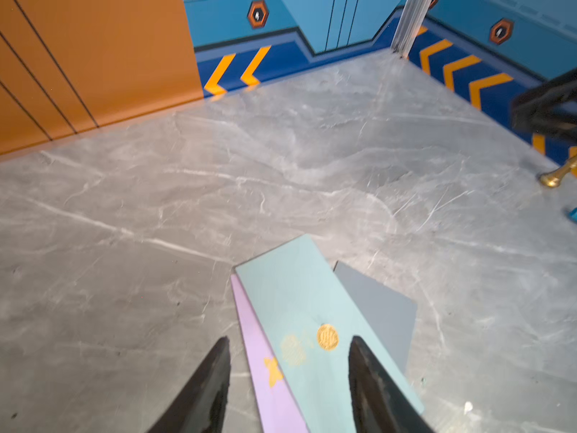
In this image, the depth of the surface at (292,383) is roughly 248 millimeters.
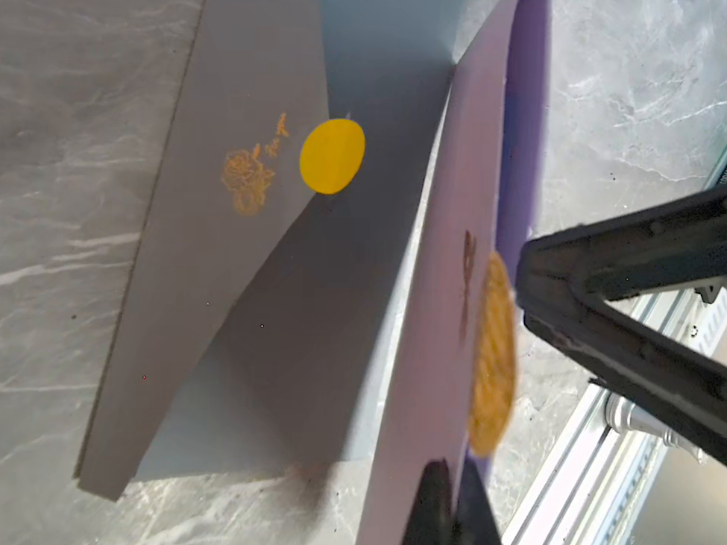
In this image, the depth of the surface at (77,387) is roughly 184 millimeters.
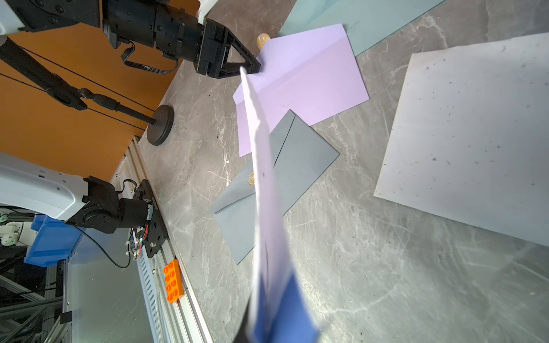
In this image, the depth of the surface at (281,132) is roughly 313 millimeters.
